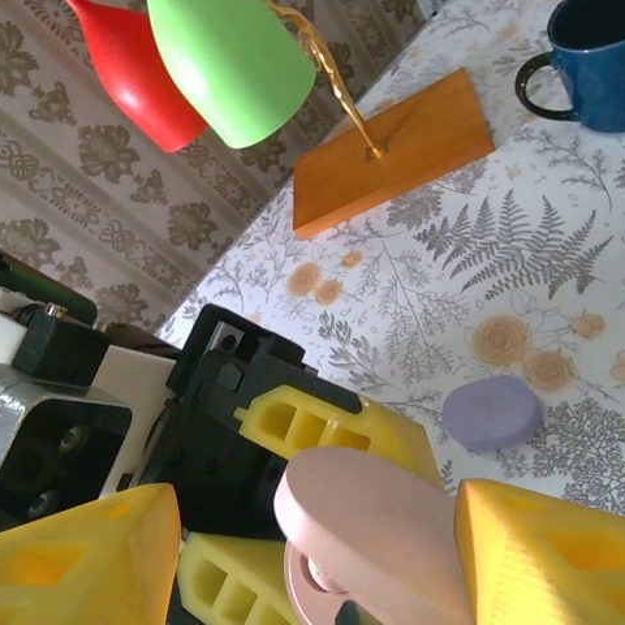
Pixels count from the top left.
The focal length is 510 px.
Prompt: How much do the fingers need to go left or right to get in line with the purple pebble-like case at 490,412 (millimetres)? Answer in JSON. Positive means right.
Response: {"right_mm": 111}

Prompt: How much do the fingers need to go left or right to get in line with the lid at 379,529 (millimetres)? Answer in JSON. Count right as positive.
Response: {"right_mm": 11}

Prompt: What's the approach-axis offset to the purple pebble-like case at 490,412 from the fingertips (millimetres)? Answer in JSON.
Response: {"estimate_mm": 188}

